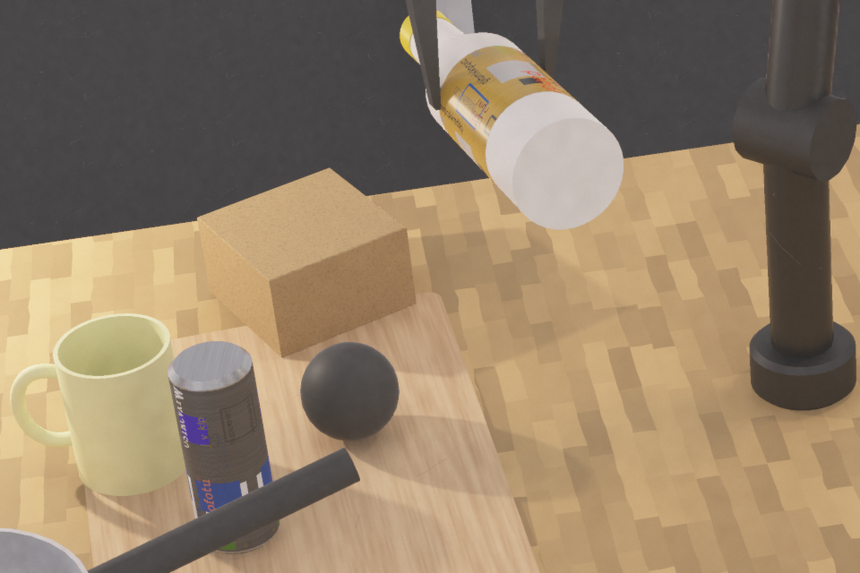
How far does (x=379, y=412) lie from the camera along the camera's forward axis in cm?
171.3

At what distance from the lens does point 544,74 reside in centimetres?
135.2

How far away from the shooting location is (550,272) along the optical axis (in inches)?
75.06

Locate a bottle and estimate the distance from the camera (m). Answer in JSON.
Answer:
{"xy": [522, 128], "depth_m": 1.292}

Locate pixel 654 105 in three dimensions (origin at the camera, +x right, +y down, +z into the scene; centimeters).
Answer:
(33.8, -27.3, 388.8)

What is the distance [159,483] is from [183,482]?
0.016m

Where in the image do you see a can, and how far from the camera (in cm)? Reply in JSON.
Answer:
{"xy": [220, 431], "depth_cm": 159.6}

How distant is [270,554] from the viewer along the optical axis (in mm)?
1647

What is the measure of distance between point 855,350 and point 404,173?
2103mm

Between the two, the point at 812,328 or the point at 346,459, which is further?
the point at 812,328

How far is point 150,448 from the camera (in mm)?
1704

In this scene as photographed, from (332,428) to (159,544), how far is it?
0.800 feet

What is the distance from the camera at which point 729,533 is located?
162.0 centimetres

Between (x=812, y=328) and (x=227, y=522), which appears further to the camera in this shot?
(x=812, y=328)

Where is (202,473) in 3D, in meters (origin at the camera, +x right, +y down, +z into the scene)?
(-0.143, 0.117, 1.616)

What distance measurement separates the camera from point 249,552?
165.1 cm

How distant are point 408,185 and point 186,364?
217.1 cm

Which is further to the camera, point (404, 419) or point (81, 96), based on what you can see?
point (81, 96)

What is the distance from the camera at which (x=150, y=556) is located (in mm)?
1493
